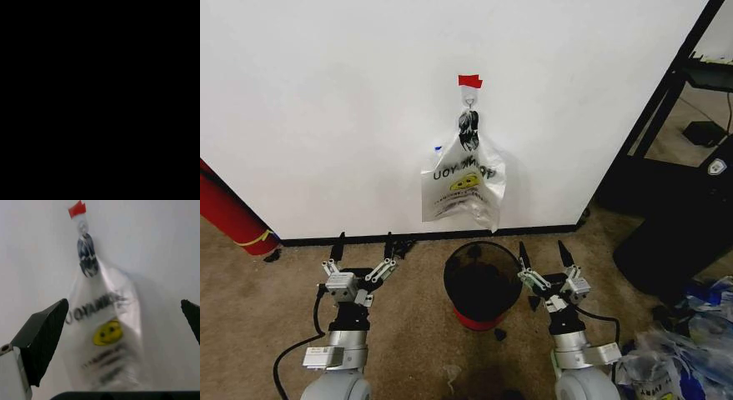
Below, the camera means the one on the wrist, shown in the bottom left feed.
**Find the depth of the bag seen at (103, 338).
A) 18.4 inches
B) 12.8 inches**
A) 18.4 inches

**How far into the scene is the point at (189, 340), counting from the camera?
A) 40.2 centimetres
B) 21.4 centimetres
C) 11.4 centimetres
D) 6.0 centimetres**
A) 40.2 centimetres

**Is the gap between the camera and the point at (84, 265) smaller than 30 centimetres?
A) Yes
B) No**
B) No

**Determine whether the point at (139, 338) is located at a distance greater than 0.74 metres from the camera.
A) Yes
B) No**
B) No

